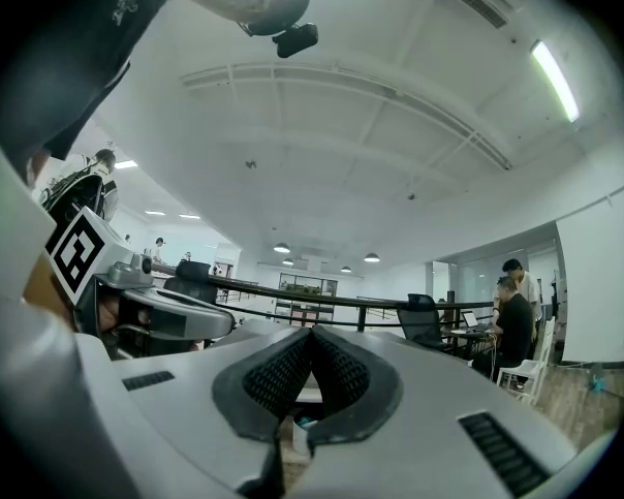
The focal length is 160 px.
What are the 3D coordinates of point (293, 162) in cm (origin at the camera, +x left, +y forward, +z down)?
(39.3, 308.1, -187.0)

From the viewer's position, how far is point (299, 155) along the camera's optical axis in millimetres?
2890

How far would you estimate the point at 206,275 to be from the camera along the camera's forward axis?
111.9 cm

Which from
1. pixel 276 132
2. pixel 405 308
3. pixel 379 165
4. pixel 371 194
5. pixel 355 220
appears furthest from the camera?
pixel 355 220

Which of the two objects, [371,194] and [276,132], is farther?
[371,194]

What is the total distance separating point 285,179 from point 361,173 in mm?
1800

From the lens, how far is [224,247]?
18.712 feet

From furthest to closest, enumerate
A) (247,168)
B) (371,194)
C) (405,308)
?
(371,194), (247,168), (405,308)

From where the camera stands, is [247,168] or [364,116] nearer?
[364,116]

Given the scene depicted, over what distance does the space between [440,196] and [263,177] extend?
451.5 centimetres

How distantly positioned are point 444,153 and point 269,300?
816.9cm

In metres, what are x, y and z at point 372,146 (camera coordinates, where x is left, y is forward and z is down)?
(-1.092, 2.405, -1.875)

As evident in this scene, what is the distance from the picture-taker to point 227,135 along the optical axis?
2.377m

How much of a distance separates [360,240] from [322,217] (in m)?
2.119

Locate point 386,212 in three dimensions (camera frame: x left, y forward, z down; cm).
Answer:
(-223.7, 430.9, -111.2)

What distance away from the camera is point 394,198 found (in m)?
3.711

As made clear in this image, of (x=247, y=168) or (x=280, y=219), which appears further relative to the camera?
(x=280, y=219)

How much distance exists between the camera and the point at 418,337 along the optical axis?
113.3cm

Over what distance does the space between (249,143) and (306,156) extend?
117.2cm

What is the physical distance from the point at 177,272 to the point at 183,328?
4.750ft

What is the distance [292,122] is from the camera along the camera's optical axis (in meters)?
2.183

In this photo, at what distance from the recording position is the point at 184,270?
43.64 inches

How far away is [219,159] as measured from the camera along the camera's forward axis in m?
2.888
